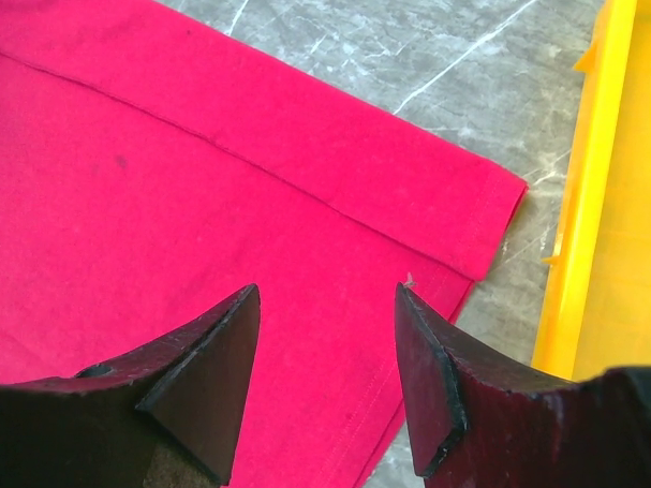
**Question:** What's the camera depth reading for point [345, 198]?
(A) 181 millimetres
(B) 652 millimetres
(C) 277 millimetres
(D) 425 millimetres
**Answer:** (C) 277 millimetres

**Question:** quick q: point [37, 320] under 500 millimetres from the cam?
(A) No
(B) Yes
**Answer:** (B) Yes

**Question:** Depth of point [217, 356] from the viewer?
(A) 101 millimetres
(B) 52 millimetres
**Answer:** (A) 101 millimetres

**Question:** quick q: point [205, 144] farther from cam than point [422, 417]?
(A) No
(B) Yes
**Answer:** (B) Yes

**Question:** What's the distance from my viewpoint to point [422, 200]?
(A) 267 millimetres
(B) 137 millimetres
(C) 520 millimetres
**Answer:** (A) 267 millimetres

